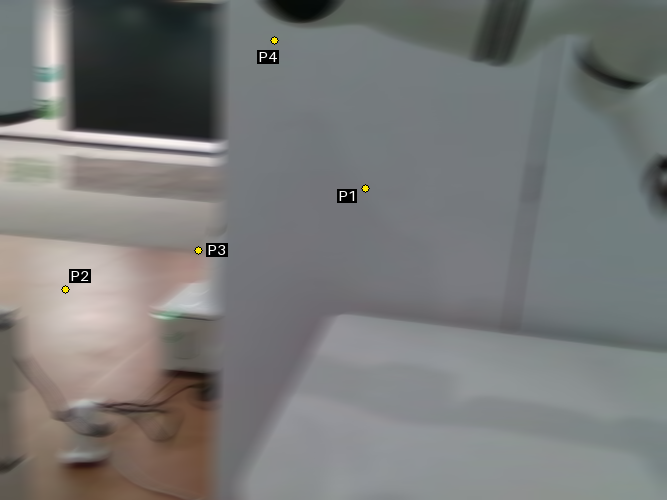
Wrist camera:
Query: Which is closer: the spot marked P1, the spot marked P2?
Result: spot marked P1
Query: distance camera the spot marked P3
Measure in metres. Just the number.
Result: 3.79
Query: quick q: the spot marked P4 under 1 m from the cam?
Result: yes
